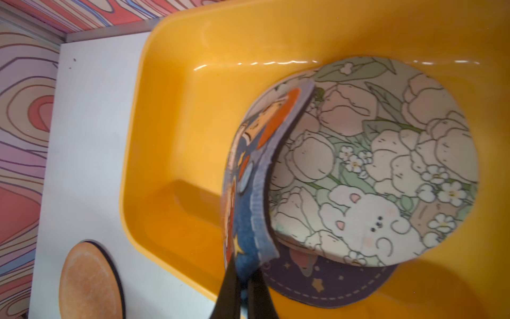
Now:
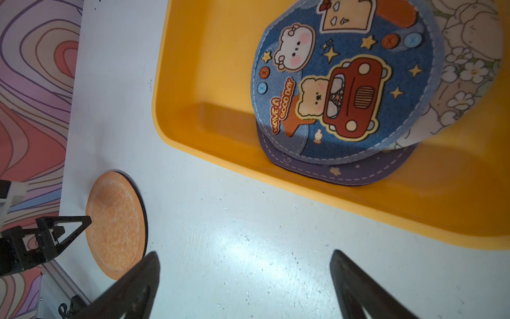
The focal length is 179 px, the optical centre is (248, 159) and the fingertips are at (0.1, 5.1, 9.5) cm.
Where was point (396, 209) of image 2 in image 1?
out of view
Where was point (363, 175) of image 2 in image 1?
[347, 291]
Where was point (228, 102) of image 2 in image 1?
[202, 183]
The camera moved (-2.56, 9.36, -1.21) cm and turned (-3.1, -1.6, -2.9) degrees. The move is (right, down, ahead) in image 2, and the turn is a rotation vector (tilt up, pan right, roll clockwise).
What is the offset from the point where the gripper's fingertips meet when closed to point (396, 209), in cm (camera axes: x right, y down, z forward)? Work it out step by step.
Match in image 1: out of view, so can't triangulate
Depth by eye ~ 13.6 cm
Right of the camera ~ 11.3 cm
Down from the camera ~ 3.6 cm
From the fingertips = (right, down, depth) - fingertips = (11.3, 3.6, 13.6) - (0.1, 5.1, 9.5) = (11.2, -1.5, 4.1) cm
Is that point where the fingertips would close? no
